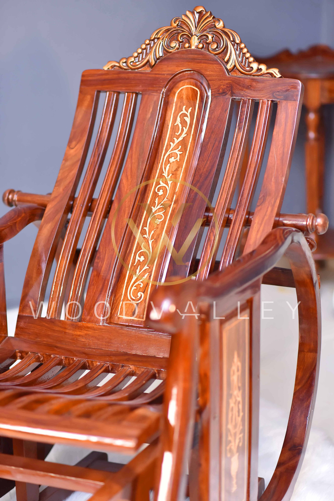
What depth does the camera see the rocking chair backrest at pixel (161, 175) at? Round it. About 2.0m.
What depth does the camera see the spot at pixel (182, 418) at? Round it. About 1.4m.
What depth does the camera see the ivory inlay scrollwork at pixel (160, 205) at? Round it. About 2.0m.
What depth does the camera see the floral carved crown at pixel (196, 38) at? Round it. About 2.0m.
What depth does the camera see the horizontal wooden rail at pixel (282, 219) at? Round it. About 1.8m.
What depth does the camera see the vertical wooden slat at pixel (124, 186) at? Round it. About 2.0m.
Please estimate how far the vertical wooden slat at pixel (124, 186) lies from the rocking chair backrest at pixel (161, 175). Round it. It comes to 0.1m.
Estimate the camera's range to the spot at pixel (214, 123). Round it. Depth: 1.9m.
